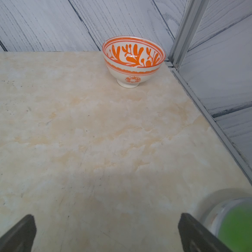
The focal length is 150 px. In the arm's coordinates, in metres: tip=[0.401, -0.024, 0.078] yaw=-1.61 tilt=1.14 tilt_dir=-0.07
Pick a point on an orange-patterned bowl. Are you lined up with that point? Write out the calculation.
Orange-patterned bowl: pixel (134, 56)
Where the gripper would land if lowered straight down: (104, 230)
Error right in the image ≈ 0.055 m
Error up in the image ≈ 0.290 m
Image right, in the arm's axes = (cos(yaw), sin(yaw)) = (cos(-1.61), sin(-1.61)) = (-0.039, -0.999)
Image up, in the arm's axes = (-sin(yaw), cos(yaw)) = (0.999, -0.039)
Move = error right * image right + error up * image up = 0.055 * (-0.039, -0.999) + 0.290 * (0.999, -0.039) = (0.288, -0.066) m
New position = tip + move = (0.401, -0.024) + (0.288, -0.066) = (0.689, -0.090) m
Length of the move = sqrt(0.288^2 + (-0.066)^2) = 0.295 m
Lined up (within 0.02 m)? 0.295 >= 0.02, so no
